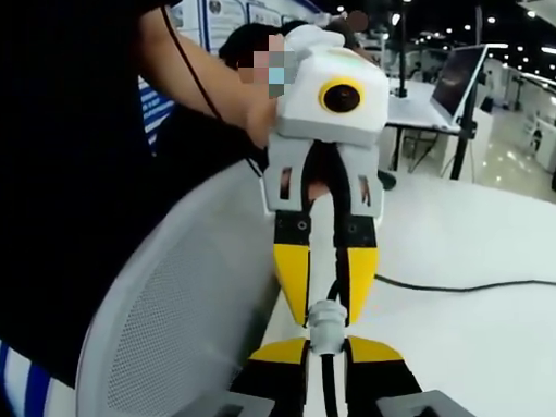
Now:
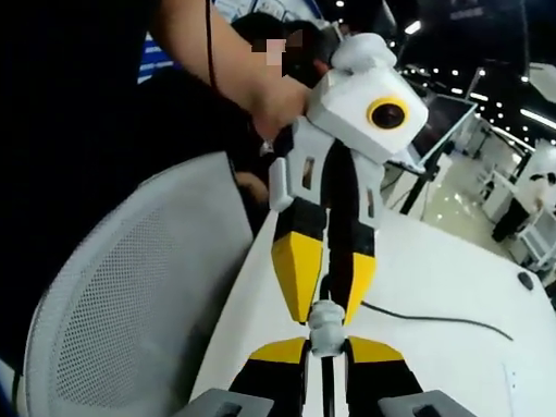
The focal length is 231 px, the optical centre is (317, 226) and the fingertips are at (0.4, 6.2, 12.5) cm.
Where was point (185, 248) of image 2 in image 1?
[228, 254]
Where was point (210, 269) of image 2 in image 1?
[260, 268]
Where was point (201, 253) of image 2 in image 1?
[247, 254]
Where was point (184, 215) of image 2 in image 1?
[220, 224]
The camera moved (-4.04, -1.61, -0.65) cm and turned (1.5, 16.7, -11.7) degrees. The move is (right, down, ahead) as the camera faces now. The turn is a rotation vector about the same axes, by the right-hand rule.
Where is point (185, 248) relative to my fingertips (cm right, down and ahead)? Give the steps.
In image 1: (228, 254)
Lens distortion: too large to triangulate
Depth by eye ≈ 25.8 cm
Right of the camera ≈ -16.8 cm
Down from the camera ≈ 2.8 cm
Offset = (right, down, depth) − fingertips = (-16.8, 2.8, 25.8) − (0.4, 6.2, 12.5) = (-17.2, -3.4, 13.3) cm
Between the fingers? no
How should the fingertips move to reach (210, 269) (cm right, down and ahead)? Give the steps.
In image 1: (260, 268)
Lens distortion: too large to triangulate
Depth by eye ≈ 29.9 cm
Right of the camera ≈ -15.3 cm
Down from the camera ≈ 6.1 cm
Offset = (right, down, depth) − fingertips = (-15.3, 6.1, 29.9) − (0.4, 6.2, 12.5) = (-15.7, -0.1, 17.4) cm
Between the fingers? no
